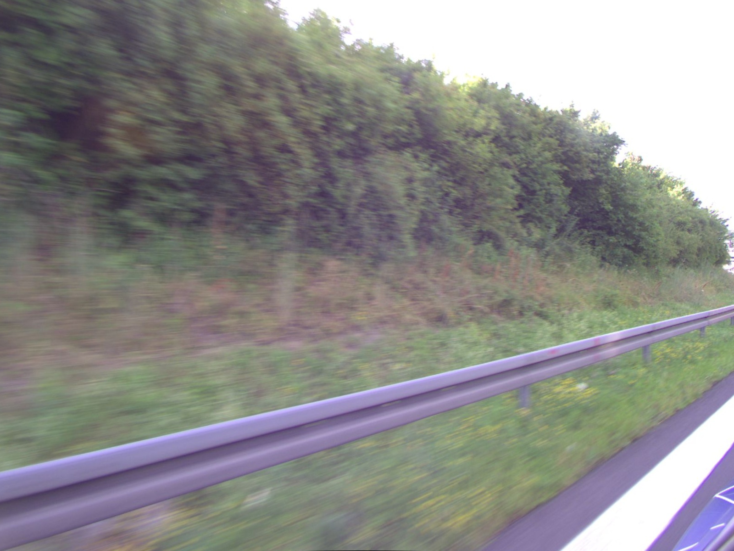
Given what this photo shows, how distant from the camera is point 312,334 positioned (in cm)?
646

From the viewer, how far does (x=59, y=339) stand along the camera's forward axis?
187 inches

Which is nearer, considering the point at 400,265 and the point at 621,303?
the point at 400,265

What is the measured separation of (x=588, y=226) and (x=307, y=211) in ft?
44.9

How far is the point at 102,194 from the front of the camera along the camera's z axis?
6480mm

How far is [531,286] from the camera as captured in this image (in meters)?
11.6

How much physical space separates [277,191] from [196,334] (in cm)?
353

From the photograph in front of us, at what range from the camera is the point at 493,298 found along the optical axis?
971 cm

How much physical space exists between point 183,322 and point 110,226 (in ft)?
6.38

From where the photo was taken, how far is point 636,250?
62.7ft

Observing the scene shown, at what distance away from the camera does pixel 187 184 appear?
714 cm

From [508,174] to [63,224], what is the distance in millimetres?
10958

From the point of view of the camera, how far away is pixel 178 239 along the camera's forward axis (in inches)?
270

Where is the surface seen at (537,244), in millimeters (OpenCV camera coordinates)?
(5974, -1022, 15982)

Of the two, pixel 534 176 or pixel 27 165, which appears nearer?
pixel 27 165

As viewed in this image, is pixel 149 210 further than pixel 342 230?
No

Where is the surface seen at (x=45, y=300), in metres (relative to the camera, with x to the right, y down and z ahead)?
(-3.59, 0.27, 5.06)

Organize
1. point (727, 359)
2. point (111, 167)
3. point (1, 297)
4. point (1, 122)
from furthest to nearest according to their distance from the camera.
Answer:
1. point (727, 359)
2. point (111, 167)
3. point (1, 122)
4. point (1, 297)

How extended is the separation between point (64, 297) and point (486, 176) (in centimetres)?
1088

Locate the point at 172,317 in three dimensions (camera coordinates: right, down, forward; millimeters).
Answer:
(-2410, 506, 5624)

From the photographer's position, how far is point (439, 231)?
1173 cm

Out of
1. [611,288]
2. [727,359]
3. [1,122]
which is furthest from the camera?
[611,288]

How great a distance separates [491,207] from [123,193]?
32.6 feet
